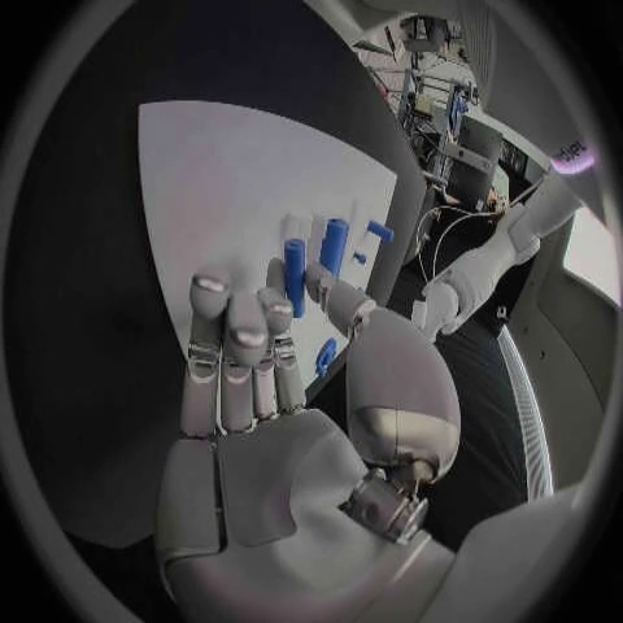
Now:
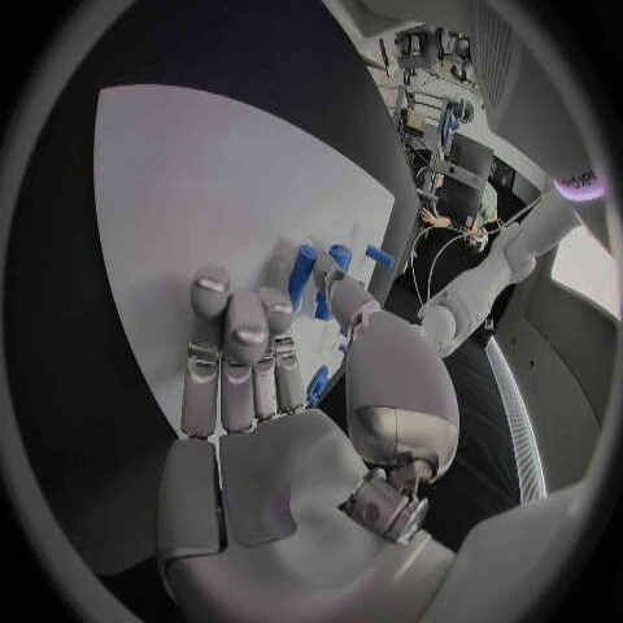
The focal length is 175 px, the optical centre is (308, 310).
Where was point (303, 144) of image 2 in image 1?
[309, 135]
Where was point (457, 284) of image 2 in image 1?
[462, 263]
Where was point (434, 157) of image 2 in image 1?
[442, 140]
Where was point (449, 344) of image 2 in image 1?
[453, 321]
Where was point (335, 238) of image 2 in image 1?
[340, 214]
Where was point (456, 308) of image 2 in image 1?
[460, 286]
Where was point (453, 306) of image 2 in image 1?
[457, 285]
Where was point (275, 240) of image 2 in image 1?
[288, 214]
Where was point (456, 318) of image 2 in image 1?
[459, 296]
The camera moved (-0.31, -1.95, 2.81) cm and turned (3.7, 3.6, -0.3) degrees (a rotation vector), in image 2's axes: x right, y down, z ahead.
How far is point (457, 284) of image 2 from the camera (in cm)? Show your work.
In image 1: (462, 263)
Lens distortion: too large to triangulate
Depth by eye ≈ 33.5 cm
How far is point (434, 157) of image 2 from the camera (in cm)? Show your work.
In image 1: (442, 140)
Lens distortion: too large to triangulate
Depth by eye ≈ 84.1 cm
